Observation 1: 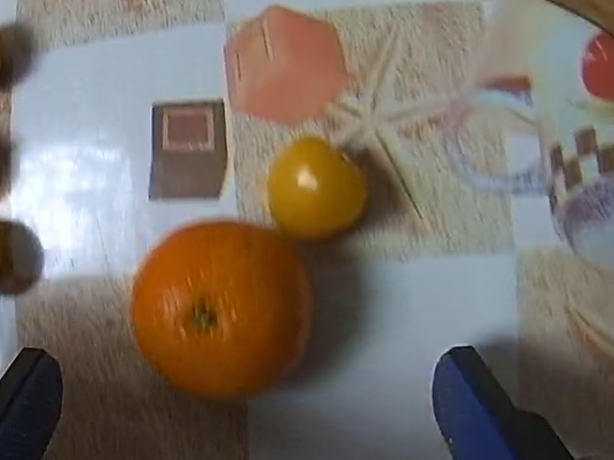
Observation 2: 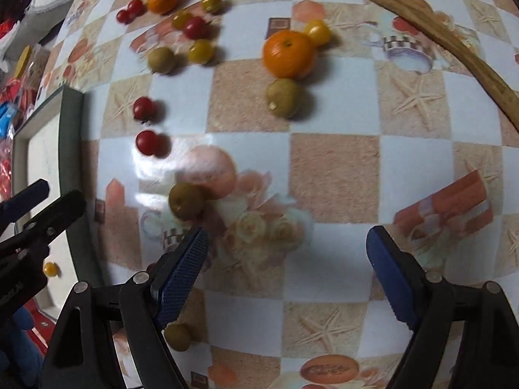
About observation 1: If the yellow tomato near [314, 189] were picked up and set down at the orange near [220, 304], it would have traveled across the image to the left.
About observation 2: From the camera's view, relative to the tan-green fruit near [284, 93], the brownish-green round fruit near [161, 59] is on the left.
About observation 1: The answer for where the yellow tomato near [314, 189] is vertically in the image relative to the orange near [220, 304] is up.
